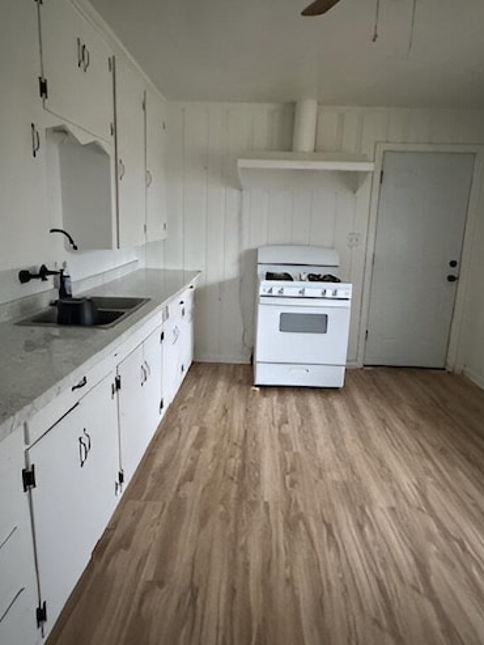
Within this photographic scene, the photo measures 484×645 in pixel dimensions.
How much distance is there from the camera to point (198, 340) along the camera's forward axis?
4243 millimetres

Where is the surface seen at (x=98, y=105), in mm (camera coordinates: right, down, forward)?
(-755, -1141, 2253)

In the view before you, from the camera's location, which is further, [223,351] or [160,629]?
[223,351]

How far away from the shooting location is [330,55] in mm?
2654

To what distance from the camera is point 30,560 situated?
1.20m

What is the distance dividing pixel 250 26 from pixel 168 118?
1668 millimetres

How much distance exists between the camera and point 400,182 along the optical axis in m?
3.88

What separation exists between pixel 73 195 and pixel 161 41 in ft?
3.49

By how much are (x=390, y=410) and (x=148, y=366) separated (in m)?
1.96

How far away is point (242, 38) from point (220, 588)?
2.77m

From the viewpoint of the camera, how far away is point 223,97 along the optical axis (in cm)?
364

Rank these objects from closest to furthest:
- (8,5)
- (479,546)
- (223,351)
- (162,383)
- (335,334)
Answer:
(8,5)
(479,546)
(162,383)
(335,334)
(223,351)

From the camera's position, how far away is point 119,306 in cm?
246

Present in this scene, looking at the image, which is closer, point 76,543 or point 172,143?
point 76,543

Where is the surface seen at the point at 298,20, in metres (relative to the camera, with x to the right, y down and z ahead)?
(0.29, -1.56, 2.22)

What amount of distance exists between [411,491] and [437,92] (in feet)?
9.64

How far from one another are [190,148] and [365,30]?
75.2 inches

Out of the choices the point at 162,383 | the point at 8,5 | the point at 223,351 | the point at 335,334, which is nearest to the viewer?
the point at 8,5

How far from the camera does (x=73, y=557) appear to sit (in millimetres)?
1487

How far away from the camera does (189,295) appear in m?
3.63

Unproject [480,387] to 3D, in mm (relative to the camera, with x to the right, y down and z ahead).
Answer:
(2116, 584, 3783)

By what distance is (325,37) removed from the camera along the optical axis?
2.39 metres
